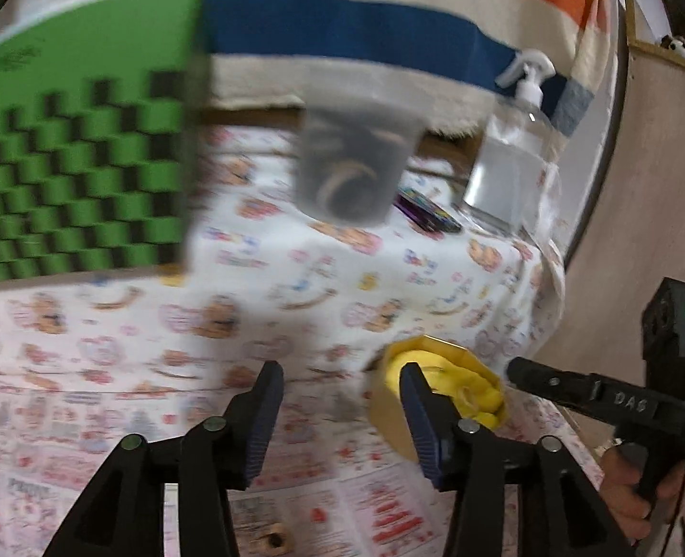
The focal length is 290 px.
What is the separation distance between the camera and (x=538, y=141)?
9.07 inches

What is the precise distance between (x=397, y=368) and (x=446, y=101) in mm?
238

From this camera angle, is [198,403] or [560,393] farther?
[198,403]

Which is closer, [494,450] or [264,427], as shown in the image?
[494,450]

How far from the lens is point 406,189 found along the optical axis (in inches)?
11.24

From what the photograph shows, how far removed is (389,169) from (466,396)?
210 millimetres

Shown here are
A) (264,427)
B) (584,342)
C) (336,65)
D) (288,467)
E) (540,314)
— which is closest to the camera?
(264,427)

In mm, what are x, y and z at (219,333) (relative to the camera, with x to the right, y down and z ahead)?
(-84, 37, 185)

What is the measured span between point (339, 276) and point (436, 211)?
0.114 m

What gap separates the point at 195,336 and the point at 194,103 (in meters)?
0.147

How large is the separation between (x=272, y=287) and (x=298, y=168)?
0.087 m

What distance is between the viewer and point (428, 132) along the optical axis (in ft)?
1.058

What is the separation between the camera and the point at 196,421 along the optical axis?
7.43 inches

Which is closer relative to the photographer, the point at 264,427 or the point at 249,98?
the point at 264,427

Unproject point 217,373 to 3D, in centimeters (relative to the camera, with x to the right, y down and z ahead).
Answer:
(-9.8, 7.4, 20.7)

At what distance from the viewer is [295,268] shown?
180 mm

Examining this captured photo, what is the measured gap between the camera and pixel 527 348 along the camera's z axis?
13.73 inches

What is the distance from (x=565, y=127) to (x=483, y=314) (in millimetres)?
232

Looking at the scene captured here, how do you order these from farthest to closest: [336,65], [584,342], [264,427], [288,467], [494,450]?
[584,342] > [336,65] > [288,467] > [264,427] > [494,450]

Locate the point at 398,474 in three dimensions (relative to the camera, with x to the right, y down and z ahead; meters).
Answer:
(0.044, 0.150, 0.186)

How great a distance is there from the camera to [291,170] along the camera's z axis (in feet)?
0.800

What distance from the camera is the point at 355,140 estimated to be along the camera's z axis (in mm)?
166

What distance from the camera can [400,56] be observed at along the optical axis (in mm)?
190
